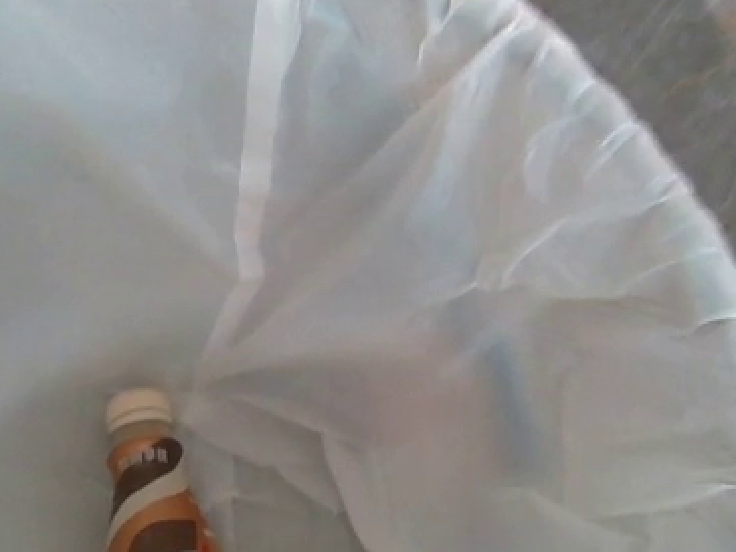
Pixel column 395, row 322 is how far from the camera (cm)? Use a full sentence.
The range from the camera to pixel column 395, row 322 is 27.2 centimetres.
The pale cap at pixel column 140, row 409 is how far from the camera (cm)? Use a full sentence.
The range from the camera to the pale cap at pixel column 140, row 409 is 37.6 centimetres.
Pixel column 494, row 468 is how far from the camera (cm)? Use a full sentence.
The range from the camera to pixel column 494, row 468 is 25.5 centimetres.
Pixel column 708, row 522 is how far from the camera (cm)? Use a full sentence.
The range from the camera to pixel column 708, row 522 is 17.3 centimetres.
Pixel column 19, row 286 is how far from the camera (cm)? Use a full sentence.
The range from the camera to pixel column 19, row 286 is 26.7 centimetres.
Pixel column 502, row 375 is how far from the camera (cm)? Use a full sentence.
The range from the camera to pixel column 502, row 375 is 24.2 centimetres.
